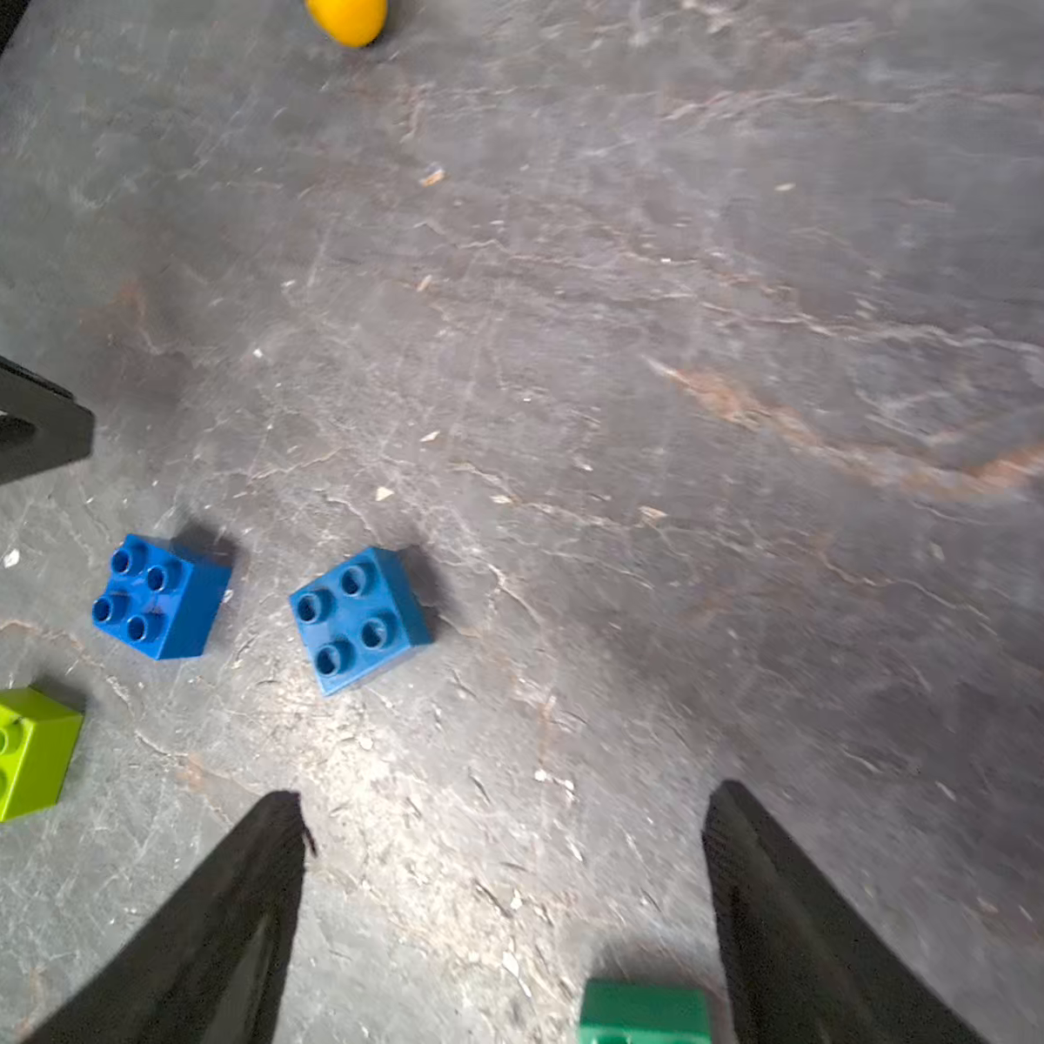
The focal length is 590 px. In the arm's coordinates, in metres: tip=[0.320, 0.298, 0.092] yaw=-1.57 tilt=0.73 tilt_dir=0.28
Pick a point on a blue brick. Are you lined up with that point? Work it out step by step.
Blue brick: at (356, 611)
Where the gripper would land if lowered straight down: (566, 757)
Offset right in the image ≈ -0.061 m
Offset up in the image ≈ 0.039 m
Image right, in the arm's axes = (cos(yaw), sin(yaw)) = (cos(-1.57), sin(-1.57)) = (0.001, -1.000)
Image up, in the arm's axes = (-sin(yaw), cos(yaw)) = (1.000, 0.001)
Move = offset right · image right + offset up · image up = -0.061 · (0.001, -1.000) + 0.039 · (1.000, 0.001) = (0.039, 0.061) m
Target = tip + move = (0.320, 0.298) + (0.039, 0.061) = (0.359, 0.359) m
Distance to move = √(0.039² + 0.061²) = 0.072 m
Lined up (within 0.02 m)? 0.072 ≥ 0.02, so no
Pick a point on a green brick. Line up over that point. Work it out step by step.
Green brick: at (19, 730)
Where the gripper would land if lowered straight down: (566, 757)
Offset right in the image ≈ -0.188 m
Offset up in the image ≈ 0.002 m
Image right, in the arm's axes = (cos(yaw), sin(yaw)) = (cos(-1.57), sin(-1.57)) = (0.001, -1.000)
Image up, in the arm's axes = (-sin(yaw), cos(yaw)) = (1.000, 0.001)
Move = offset right · image right + offset up · image up = -0.188 · (0.001, -1.000) + 0.002 · (1.000, 0.001) = (0.002, 0.188) m
Target = tip + move = (0.320, 0.298) + (0.002, 0.188) = (0.322, 0.486) m
Distance to move = √(0.002² + 0.188²) = 0.188 m
Lined up to begin with (within 0.02 m)? 0.188 ≥ 0.02, so no
